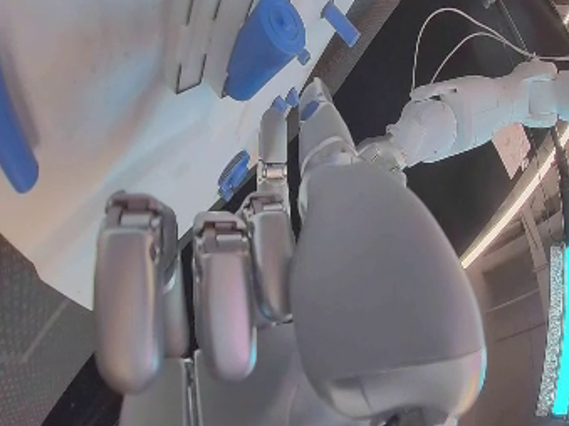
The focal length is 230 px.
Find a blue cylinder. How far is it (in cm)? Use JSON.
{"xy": [272, 36], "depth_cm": 10.6}
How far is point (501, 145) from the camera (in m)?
0.91
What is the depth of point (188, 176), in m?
0.22
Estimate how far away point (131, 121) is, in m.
0.10
